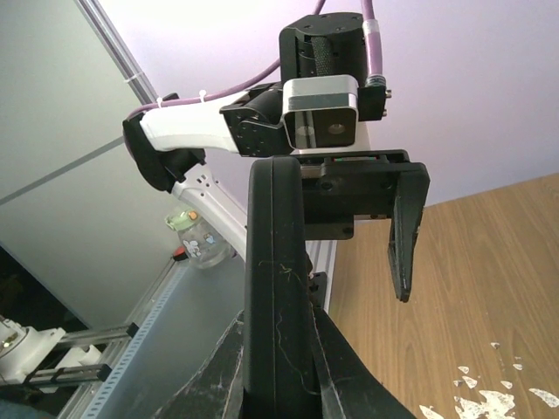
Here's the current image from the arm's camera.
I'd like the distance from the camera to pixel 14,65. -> Somewhere near 85.1 cm.
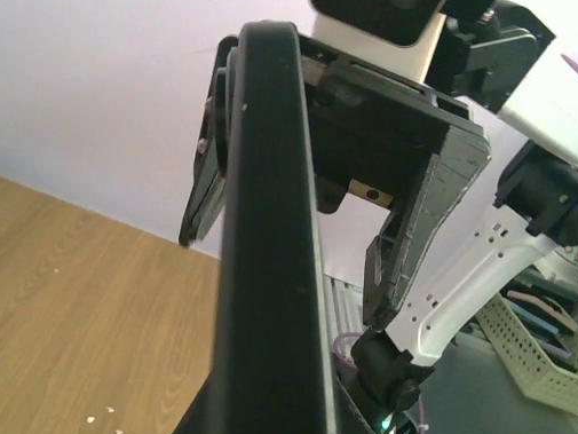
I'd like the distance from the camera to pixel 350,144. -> Somewhere near 19.3 cm.
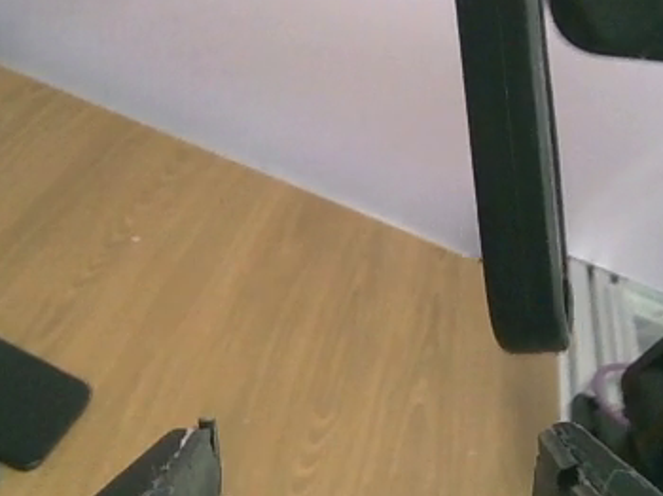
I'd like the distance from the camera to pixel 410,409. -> Somewhere near 59.1 cm.
